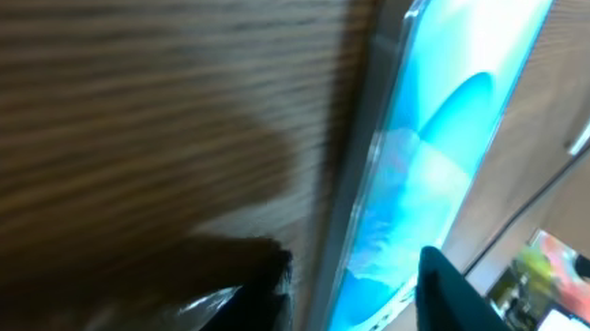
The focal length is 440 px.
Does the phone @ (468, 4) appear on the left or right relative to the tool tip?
Right

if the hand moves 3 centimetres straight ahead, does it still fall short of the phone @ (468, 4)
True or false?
False

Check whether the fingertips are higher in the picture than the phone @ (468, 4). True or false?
False

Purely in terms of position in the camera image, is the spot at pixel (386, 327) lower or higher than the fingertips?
Lower

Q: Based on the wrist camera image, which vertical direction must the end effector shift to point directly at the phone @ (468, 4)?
Up

